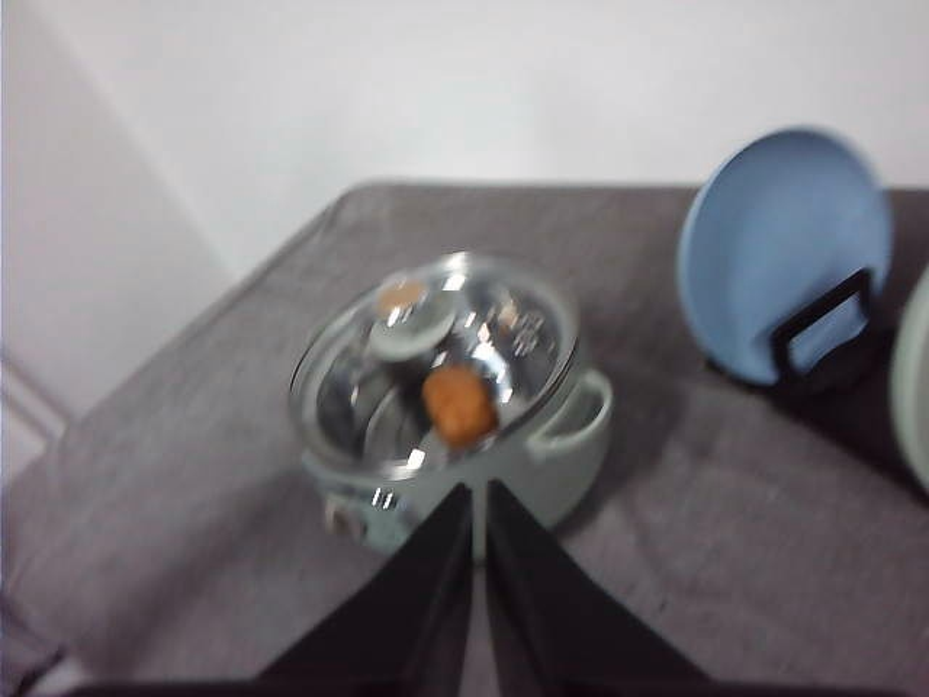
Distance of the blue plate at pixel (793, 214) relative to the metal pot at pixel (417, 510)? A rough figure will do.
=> 38 cm
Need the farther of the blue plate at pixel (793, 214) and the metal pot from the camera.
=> the blue plate
